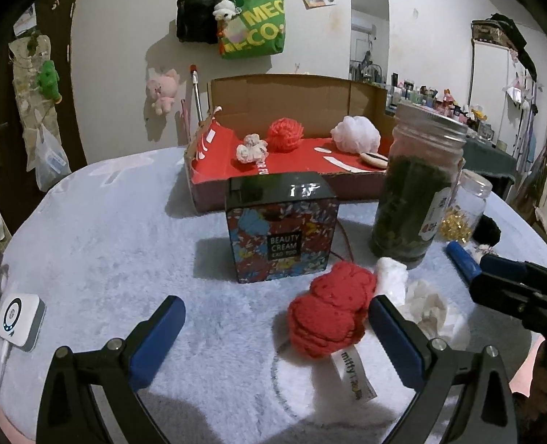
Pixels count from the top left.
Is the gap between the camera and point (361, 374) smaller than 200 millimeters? Yes
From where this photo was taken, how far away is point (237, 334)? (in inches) Roughly 4.8 inches from the viewpoint.
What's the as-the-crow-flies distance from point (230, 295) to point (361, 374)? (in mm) Roughly 99 millimeters in a straight line.
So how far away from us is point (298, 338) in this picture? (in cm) It's roughly 10.5 centimeters from the lens.
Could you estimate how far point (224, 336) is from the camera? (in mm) 122 millimeters from the camera.
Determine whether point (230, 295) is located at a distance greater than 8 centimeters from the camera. Yes
